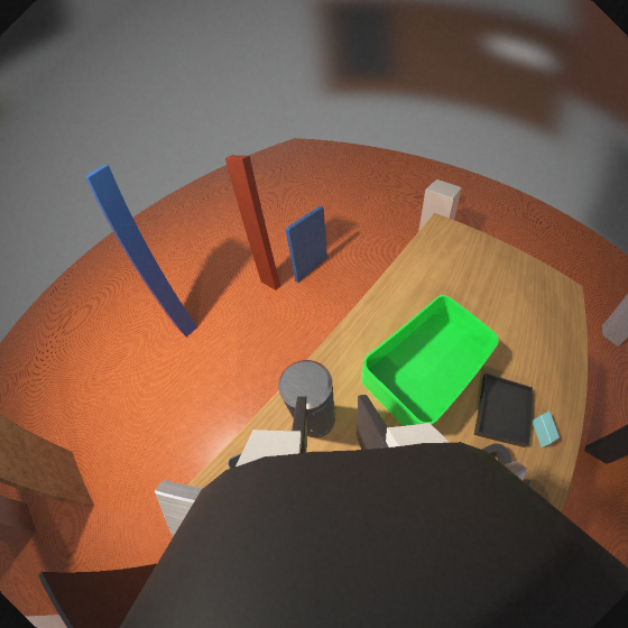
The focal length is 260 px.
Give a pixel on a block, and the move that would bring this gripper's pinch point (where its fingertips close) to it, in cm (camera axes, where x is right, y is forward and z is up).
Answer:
(545, 428), offset (33.7, 13.0, -12.1)

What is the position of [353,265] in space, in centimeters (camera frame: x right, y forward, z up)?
(29.9, 191.8, 36.6)

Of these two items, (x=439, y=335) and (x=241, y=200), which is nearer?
(x=439, y=335)

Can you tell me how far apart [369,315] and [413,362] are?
0.385 ft

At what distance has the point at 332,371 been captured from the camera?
1.288 feet

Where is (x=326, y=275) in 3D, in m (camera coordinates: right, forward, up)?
(0.093, 1.871, 0.280)

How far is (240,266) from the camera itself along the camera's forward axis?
6.700 ft

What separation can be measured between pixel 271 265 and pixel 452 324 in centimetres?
138.4

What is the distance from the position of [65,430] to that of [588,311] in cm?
436.0

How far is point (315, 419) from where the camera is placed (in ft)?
0.849

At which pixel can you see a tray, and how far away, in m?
[428,361], 0.381 m

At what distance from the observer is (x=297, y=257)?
1693 mm

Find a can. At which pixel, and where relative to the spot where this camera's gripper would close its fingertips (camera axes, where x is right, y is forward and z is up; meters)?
[316,391], offset (-0.006, 0.112, -0.021)

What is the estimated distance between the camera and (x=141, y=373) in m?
1.455

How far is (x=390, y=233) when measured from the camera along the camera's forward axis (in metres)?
2.154

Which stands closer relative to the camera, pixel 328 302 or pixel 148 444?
pixel 148 444

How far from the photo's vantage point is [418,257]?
54.7cm

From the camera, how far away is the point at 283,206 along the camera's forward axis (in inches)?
104.24

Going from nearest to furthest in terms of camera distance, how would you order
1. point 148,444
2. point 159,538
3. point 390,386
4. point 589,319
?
point 390,386 < point 159,538 < point 148,444 < point 589,319

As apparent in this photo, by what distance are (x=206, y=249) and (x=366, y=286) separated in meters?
1.523
